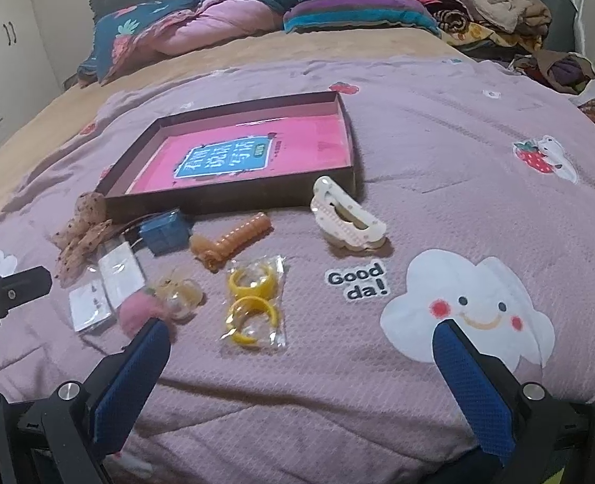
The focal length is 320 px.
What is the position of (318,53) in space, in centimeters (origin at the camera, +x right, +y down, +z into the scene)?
(5.8, -53.0, 80.0)

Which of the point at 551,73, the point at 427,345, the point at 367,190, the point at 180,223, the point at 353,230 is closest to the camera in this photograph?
the point at 427,345

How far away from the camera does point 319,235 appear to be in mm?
289

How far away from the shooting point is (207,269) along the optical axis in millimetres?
280

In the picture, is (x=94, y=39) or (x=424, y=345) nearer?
(x=424, y=345)

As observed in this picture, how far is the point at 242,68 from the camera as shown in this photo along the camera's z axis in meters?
0.703

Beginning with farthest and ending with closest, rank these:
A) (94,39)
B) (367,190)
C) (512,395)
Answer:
(94,39) > (367,190) > (512,395)

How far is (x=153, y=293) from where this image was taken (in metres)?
0.237

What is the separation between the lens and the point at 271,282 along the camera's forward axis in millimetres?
250

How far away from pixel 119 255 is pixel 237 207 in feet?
0.423

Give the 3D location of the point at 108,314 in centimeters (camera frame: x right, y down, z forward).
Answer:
(-16.6, 6.4, 24.4)

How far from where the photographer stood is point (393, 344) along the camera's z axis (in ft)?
0.688

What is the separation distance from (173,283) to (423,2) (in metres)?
1.723

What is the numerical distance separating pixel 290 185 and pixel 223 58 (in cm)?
87.8

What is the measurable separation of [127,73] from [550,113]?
5.167 feet

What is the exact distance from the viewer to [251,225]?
29.4cm

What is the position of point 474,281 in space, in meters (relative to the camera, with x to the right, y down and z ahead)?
(0.140, 0.032, 0.229)

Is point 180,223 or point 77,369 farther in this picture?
point 180,223

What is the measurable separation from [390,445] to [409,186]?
241mm

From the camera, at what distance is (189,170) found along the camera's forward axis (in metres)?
0.398

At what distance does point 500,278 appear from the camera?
0.743 ft

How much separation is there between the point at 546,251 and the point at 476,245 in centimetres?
7.8

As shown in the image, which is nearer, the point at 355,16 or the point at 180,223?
the point at 180,223
